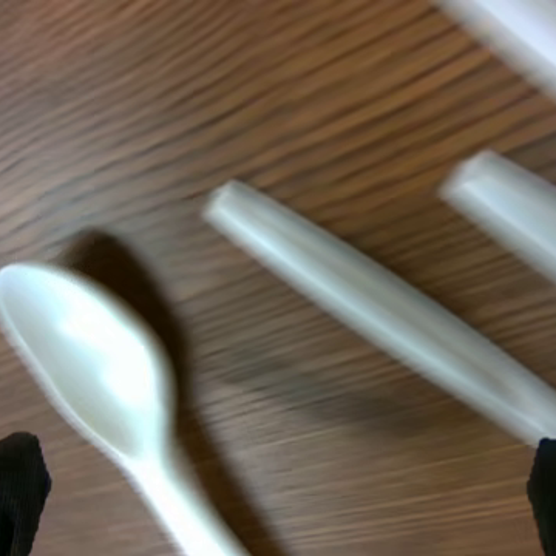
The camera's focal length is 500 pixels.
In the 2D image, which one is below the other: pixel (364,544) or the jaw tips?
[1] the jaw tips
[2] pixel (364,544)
2
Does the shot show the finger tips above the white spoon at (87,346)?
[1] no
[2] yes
1
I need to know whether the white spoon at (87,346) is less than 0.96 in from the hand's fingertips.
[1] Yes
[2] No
2
